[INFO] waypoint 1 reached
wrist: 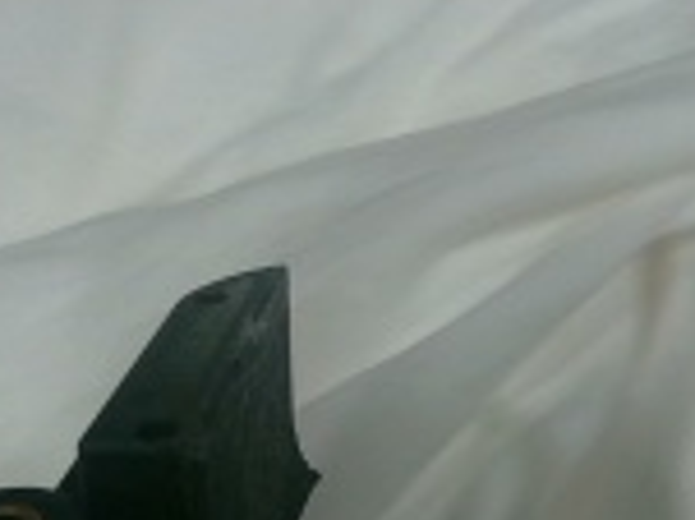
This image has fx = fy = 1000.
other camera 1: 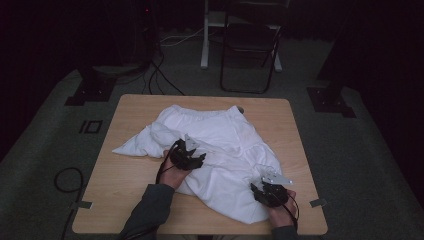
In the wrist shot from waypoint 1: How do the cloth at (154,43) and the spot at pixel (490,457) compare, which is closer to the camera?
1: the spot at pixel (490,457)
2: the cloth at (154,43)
1
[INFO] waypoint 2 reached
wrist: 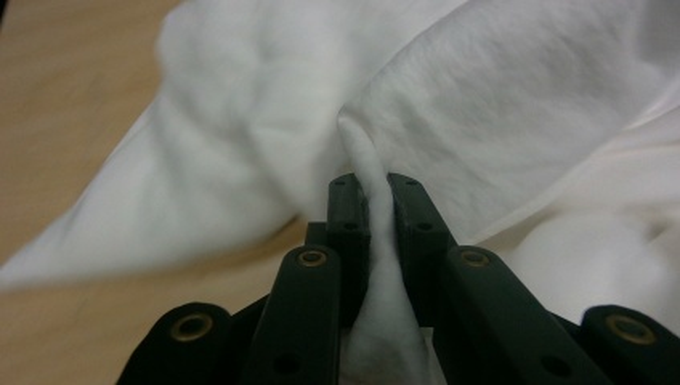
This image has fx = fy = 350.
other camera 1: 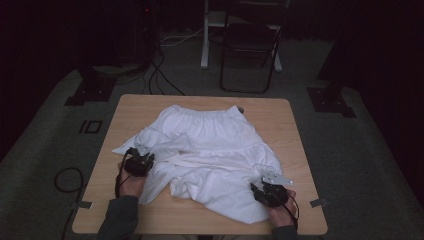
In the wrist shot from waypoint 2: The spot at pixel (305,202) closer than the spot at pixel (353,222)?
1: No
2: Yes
1
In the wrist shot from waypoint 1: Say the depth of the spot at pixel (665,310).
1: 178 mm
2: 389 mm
1
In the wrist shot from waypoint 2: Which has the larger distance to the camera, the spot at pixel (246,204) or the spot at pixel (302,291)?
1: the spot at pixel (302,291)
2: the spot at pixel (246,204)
2
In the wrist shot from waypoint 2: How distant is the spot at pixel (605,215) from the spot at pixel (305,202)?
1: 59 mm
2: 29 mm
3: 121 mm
3
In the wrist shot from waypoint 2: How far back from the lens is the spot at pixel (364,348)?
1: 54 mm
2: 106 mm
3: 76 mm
3
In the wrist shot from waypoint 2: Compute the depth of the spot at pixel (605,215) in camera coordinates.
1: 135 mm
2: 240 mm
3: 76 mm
1
